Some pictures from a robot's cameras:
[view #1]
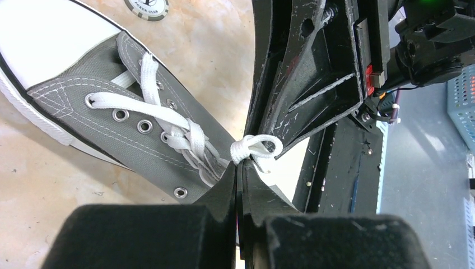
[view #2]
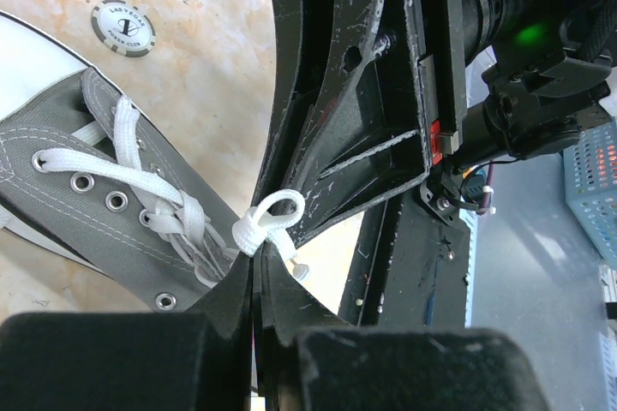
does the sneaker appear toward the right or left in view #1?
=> Left.
